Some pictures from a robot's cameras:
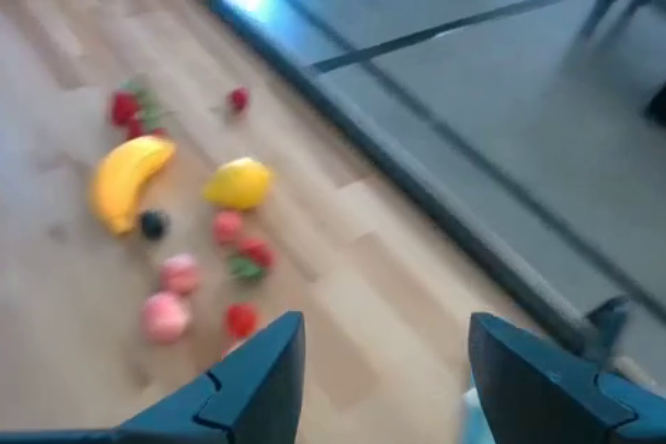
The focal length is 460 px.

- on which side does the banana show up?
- Left.
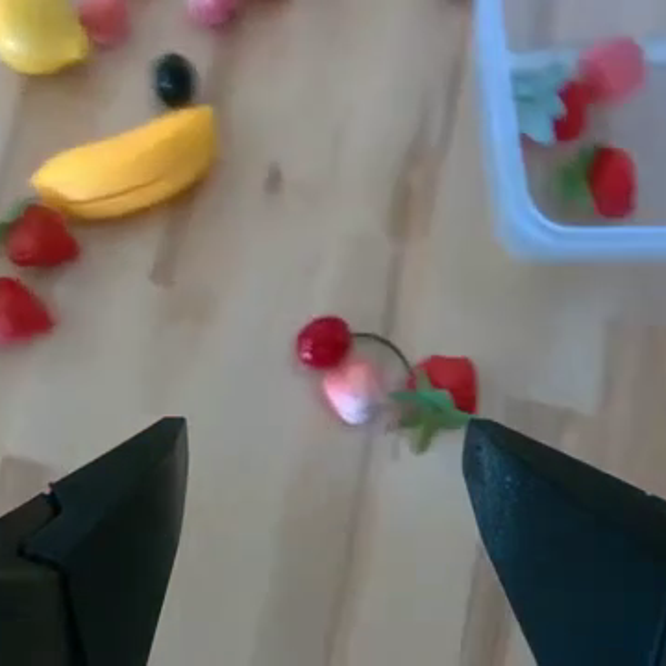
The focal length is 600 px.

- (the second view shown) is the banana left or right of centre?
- Left.
